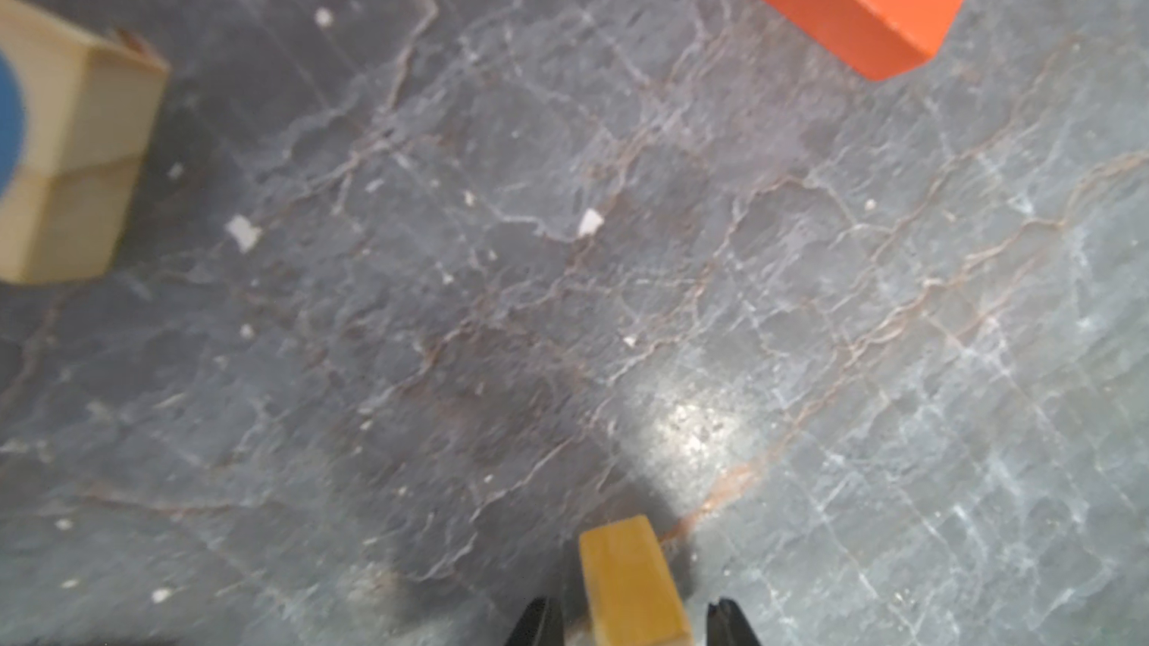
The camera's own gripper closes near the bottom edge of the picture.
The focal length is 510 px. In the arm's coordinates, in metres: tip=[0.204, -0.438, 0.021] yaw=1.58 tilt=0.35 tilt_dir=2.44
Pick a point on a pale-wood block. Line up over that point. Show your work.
Pale-wood block: at (628, 569)
Where the gripper would land: (630, 629)
Offset right in the picture ≈ -0.001 m
Offset up in the picture ≈ 0.014 m
Picture right, in the arm's axes = (cos(yaw), sin(yaw)) = (cos(1.58), sin(1.58)) = (-0.009, 1.000)
Picture up, in the arm's axes = (-sin(yaw), cos(yaw)) = (-1.000, -0.009)
Move = offset right × picture right + offset up × picture up = -0.001 × (-0.009, 1.000) + 0.014 × (-1.000, -0.009) = (-0.014, -0.001) m
Goal = tip + move = (0.204, -0.438) + (-0.014, -0.001) = (0.190, -0.439) m
Length of the move = √((-0.014)² + (-0.001)²) = 0.014 m
Lined up to begin with (within 0.02 m)? 0.014 < 0.02, so yes
